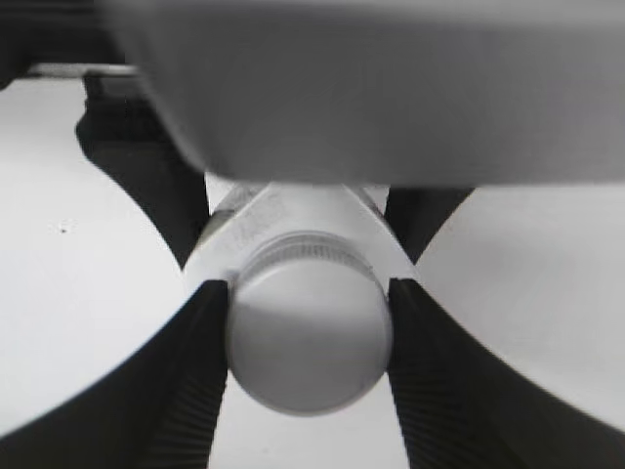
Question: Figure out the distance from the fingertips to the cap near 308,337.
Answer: Measured at the fingertips, my distance to the cap near 308,337 is 15 millimeters.

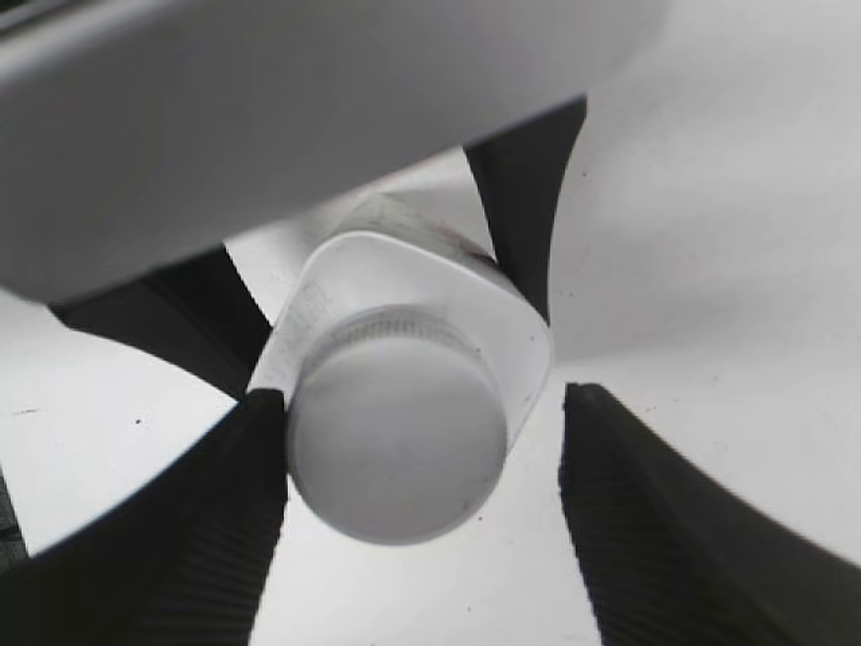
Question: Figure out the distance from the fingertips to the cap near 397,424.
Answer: Measured at the fingertips, my distance to the cap near 397,424 is 10 millimeters.

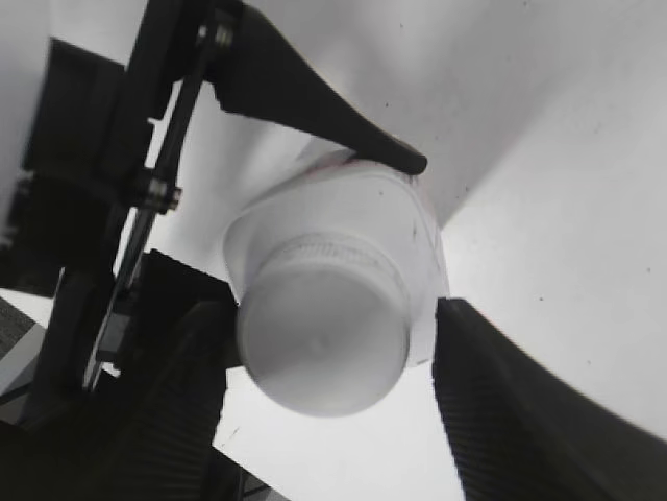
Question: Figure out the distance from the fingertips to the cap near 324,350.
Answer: Measured at the fingertips, my distance to the cap near 324,350 is 9 millimeters.

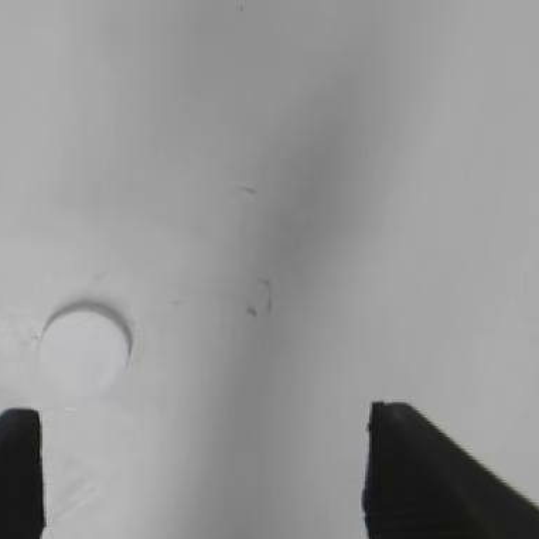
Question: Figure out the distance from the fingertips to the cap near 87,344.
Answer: Measured at the fingertips, my distance to the cap near 87,344 is 194 millimeters.

